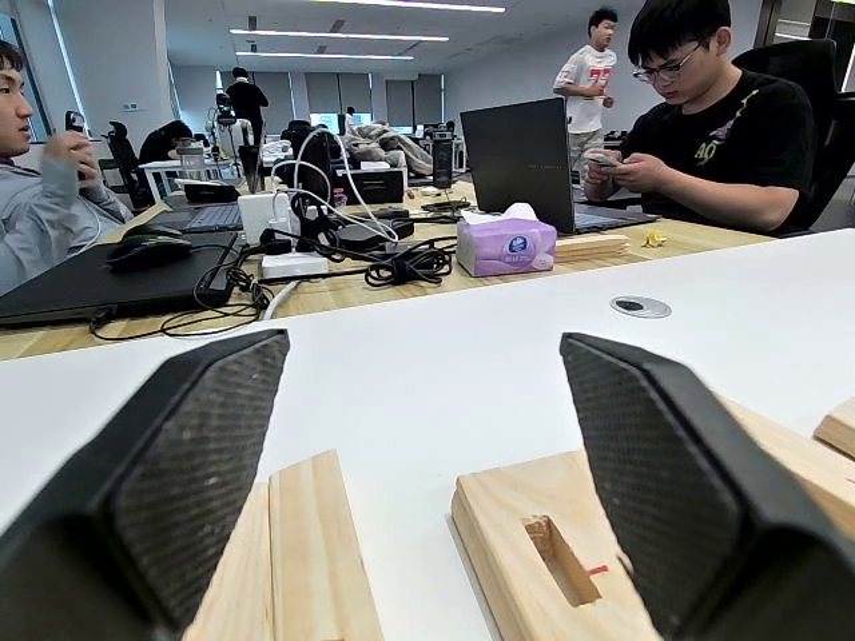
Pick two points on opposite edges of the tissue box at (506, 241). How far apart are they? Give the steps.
Physical size ≈ 7.8 cm
Opposite edges: (506, 219), (506, 274)
Size in the image = 274 − 219 = 55 px
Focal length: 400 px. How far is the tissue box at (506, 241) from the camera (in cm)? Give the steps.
Depth = focal length × physical size / size in the image = 400 × 7.8 / 55 = 56.7 cm
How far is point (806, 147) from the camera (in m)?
0.885
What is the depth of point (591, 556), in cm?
15.9
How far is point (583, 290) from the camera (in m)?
0.495
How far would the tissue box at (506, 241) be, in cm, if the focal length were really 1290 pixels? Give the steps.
Depth = focal length × physical size / size in the image = 1290 × 7.8 / 55 = 182.9 cm
